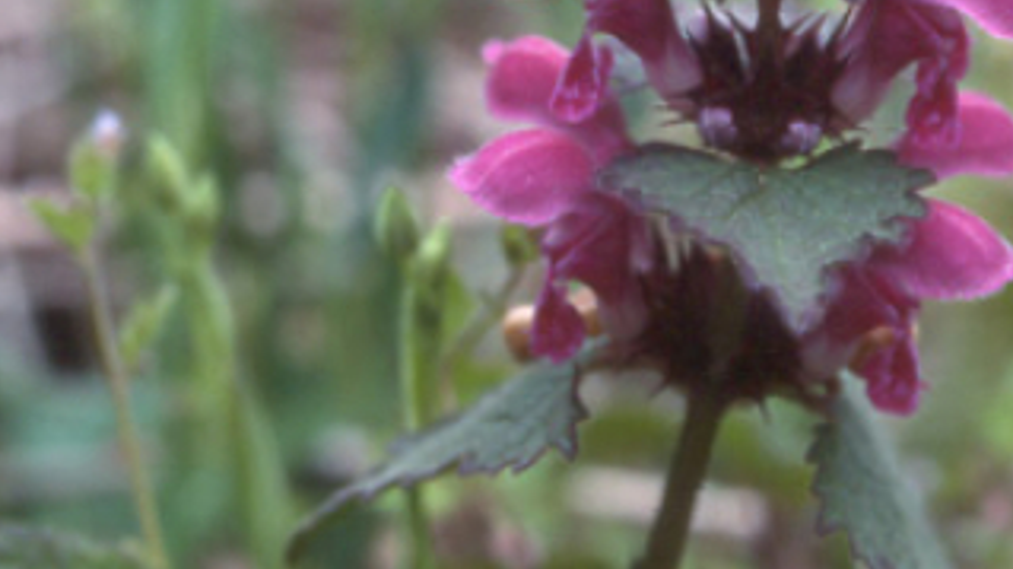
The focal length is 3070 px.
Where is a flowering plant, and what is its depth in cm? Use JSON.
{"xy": [725, 297], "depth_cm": 34.3}
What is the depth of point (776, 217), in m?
0.303
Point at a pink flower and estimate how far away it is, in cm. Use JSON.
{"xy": [560, 192], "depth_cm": 34.3}
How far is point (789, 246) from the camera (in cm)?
29.8
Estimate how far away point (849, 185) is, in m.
0.310
